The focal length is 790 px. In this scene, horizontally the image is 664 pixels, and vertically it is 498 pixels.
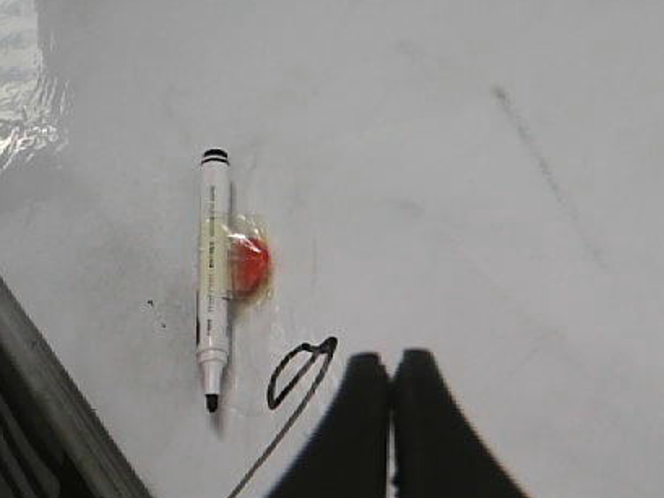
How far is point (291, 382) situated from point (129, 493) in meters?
0.091

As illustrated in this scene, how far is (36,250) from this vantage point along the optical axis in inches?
19.71

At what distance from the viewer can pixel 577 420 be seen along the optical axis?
0.300 meters

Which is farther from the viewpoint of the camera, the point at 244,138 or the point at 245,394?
the point at 244,138

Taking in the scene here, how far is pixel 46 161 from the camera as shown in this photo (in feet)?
1.756

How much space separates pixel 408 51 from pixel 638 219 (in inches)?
6.41

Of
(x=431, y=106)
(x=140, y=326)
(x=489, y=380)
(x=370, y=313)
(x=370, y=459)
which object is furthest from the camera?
(x=140, y=326)

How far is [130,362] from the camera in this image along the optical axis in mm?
424

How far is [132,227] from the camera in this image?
46.8 cm

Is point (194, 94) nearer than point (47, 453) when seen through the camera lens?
Yes

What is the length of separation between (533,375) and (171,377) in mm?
183

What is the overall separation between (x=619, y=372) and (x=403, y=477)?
0.241 metres

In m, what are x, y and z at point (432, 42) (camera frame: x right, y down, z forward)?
(0.053, -0.110, 0.414)

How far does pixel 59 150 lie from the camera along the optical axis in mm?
534

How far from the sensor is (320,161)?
1.375 ft

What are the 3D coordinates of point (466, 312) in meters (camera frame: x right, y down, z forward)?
(0.058, 0.027, 0.341)

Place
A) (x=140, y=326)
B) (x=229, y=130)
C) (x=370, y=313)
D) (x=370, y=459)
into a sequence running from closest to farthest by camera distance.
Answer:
(x=370, y=459)
(x=370, y=313)
(x=140, y=326)
(x=229, y=130)

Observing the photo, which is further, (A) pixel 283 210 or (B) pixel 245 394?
(A) pixel 283 210

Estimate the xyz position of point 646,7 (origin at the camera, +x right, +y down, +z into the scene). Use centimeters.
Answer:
(14.8, -11.4, 35.9)

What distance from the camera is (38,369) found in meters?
0.451

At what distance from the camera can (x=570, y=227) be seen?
33.3cm

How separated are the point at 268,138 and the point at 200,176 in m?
0.044

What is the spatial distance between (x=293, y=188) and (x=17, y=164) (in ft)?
0.753
